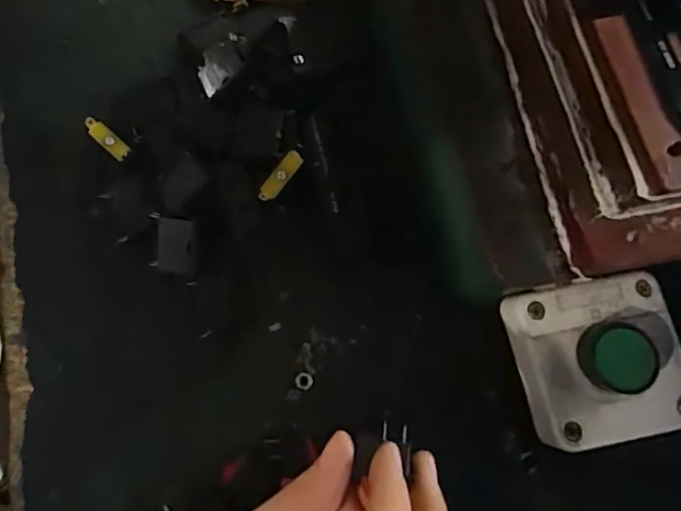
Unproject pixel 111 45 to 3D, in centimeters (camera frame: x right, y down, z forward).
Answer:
(-14.4, -13.1, 33.1)

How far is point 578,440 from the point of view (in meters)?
0.27

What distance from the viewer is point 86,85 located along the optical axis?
32.1 centimetres

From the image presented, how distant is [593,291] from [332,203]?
13.4cm

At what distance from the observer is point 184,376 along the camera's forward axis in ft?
0.99

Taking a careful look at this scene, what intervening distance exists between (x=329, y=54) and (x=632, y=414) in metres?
0.23

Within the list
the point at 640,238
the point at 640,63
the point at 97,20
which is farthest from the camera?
the point at 97,20

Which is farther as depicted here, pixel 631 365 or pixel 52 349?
pixel 52 349

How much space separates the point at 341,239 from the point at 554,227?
10.8cm

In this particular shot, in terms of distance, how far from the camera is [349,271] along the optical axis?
0.32 meters

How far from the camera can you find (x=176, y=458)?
0.965ft

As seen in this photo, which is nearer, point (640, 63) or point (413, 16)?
point (640, 63)

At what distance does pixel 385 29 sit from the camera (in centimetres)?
30.4

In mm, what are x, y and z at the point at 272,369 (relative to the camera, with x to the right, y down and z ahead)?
(-37, 58, 311)

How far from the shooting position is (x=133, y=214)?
309 mm

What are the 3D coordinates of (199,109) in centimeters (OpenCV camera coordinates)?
(-8.2, -8.5, 31.5)

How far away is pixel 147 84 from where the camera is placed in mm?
322

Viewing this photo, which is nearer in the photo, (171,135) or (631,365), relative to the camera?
(631,365)

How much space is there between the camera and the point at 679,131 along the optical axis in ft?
0.76

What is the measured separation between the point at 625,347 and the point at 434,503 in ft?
0.37

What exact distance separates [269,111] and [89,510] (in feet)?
0.72

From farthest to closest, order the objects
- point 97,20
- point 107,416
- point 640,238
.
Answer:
point 97,20 → point 107,416 → point 640,238

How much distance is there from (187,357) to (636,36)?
10.00 inches
